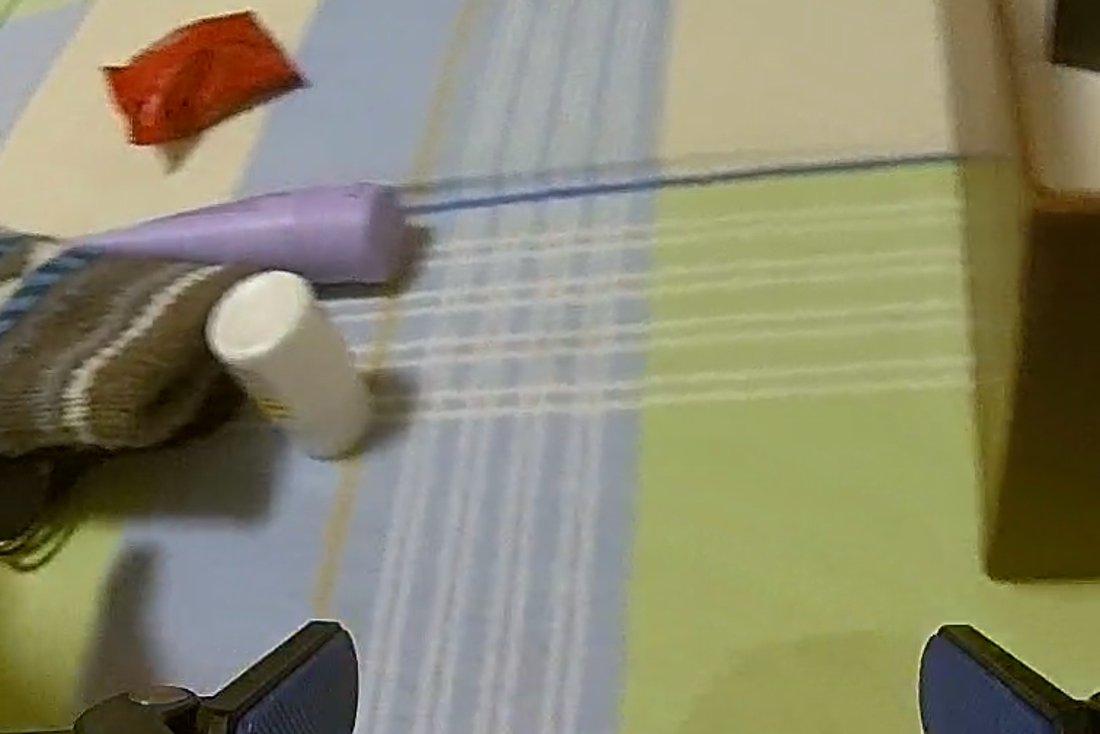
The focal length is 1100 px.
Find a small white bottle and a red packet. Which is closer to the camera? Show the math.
Small white bottle: at (274, 335), depth ≈ 24.2 cm
Red packet: at (217, 66), depth ≈ 35.7 cm
Compare the depths: 24.2 < 35.7
Answer: small white bottle
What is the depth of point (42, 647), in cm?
25.9
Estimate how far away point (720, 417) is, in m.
0.26
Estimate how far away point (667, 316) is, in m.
0.28
